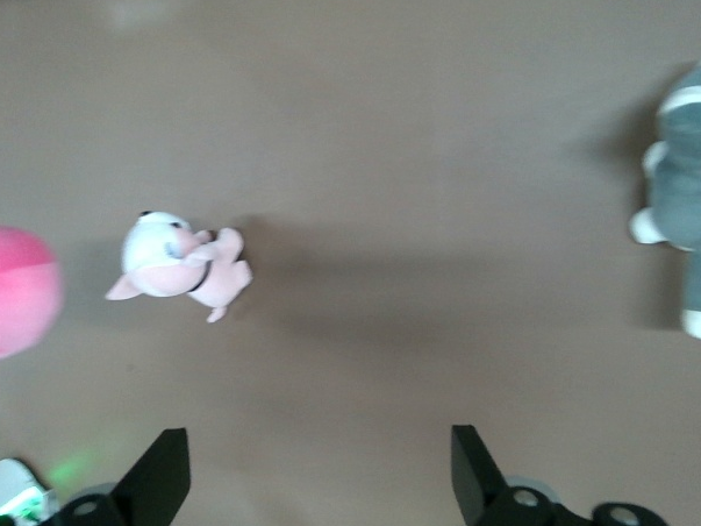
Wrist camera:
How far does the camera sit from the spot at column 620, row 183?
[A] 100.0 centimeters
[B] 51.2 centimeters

[B]

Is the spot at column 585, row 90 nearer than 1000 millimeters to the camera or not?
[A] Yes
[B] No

[A]

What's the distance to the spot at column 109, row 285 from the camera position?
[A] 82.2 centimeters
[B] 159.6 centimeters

[A]

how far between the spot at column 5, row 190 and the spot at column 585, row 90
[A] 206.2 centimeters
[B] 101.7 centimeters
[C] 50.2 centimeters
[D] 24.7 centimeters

[B]

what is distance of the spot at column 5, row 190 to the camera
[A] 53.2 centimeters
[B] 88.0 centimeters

[B]

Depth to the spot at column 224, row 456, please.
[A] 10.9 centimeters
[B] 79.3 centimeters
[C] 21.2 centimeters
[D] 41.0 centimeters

[B]

